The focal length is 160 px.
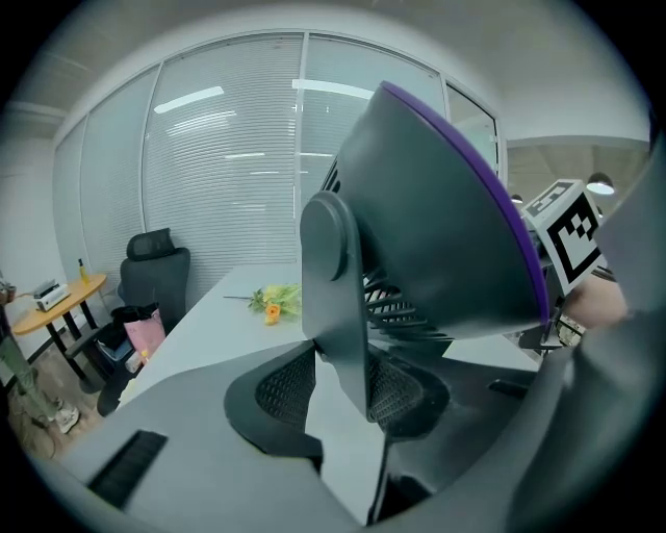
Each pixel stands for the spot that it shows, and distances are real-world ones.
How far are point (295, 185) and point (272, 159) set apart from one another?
0.20 meters

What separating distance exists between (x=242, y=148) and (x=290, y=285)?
2.784 feet

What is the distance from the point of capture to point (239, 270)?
2.632 ft

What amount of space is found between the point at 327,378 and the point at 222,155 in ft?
3.73

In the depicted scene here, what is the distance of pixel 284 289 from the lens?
1.549ft

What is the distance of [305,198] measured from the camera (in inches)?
34.28

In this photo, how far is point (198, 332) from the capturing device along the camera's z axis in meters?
0.35

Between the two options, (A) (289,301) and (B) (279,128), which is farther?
(B) (279,128)

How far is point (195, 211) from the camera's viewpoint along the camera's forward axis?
74.0cm

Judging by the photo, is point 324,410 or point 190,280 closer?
point 324,410

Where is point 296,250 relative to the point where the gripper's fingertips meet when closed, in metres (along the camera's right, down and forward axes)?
(-0.240, -0.155, 0.841)

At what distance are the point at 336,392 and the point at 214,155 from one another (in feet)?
3.91

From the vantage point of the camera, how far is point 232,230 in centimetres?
83.2

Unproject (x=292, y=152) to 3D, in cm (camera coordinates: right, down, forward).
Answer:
(-23.0, -64.7, 76.0)

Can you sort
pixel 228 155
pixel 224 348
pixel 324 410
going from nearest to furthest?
1. pixel 324 410
2. pixel 224 348
3. pixel 228 155

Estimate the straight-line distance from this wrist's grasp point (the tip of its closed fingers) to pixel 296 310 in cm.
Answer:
38.5

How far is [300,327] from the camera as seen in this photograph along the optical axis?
1.395ft

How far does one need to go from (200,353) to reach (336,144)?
112.8 centimetres

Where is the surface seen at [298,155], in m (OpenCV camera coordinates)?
(-0.200, -0.629, 0.769)

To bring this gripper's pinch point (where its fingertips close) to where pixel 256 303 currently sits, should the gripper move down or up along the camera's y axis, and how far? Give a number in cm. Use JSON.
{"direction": "down", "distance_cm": 5.9}

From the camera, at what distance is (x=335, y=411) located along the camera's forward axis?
0.21 meters

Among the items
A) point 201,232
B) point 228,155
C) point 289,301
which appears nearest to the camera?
point 289,301

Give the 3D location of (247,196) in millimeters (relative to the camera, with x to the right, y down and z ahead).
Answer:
(-493, -404, 788)

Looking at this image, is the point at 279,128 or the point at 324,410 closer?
the point at 324,410

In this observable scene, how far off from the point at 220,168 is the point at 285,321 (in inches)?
36.35

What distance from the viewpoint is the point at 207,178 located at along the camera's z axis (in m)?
0.70
